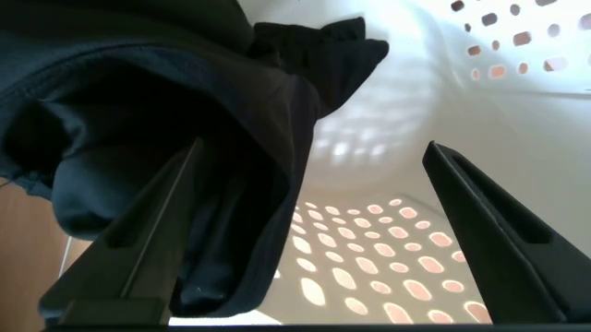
Depth to the spot at pixel (387,28), please. No need to be exact. Answer: About 44cm.
depth of the spot at pixel (376,103)
No need to be exact. Answer: About 46cm.
From the spot at pixel (18,270), how far is the spot at pixel (555,59)? No need to be exact. Answer: About 78cm.
Depth comparison between the spot at pixel (362,267) and the spot at pixel (18,270): which is farther? Answer: The spot at pixel (18,270).
What depth would a depth sensor at the camera report for the spot at pixel (384,308)? No need to be exact. Answer: About 21cm.
Which has the larger distance to the camera, the spot at pixel (361,162) or the spot at pixel (555,59)? Answer: The spot at pixel (361,162).
